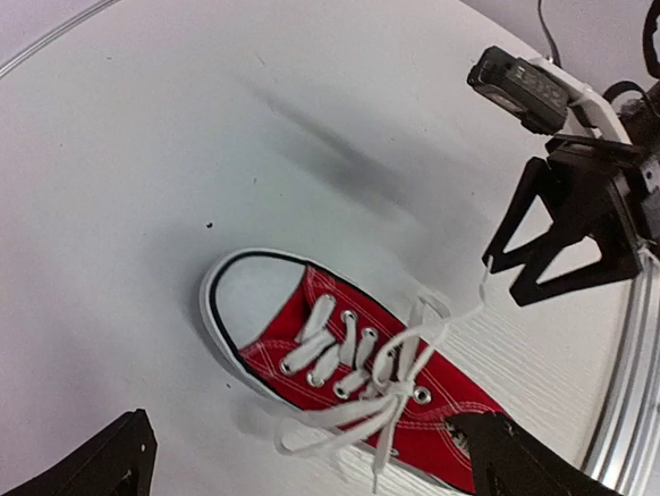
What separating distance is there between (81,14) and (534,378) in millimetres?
633

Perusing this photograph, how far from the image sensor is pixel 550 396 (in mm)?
274

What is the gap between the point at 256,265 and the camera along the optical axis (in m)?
0.225

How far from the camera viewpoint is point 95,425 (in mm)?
203

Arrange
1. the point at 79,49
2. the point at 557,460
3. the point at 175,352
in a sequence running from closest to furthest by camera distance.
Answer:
the point at 557,460, the point at 175,352, the point at 79,49

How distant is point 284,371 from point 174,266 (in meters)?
0.115

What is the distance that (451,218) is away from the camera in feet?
1.058

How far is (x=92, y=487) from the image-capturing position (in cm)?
6.2

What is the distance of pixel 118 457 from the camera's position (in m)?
0.074

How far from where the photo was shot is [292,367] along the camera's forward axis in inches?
8.00

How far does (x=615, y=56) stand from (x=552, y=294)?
51.7 cm

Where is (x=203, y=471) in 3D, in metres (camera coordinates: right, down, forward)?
(-0.079, 0.142, 0.207)

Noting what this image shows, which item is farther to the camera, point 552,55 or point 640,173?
point 552,55

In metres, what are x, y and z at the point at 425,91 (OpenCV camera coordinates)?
(0.104, -0.168, 0.384)

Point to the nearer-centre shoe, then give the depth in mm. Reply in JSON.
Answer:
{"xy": [355, 367], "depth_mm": 214}

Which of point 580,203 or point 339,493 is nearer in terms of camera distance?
point 580,203

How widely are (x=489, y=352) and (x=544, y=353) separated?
6.0cm

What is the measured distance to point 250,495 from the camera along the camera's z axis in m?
0.207
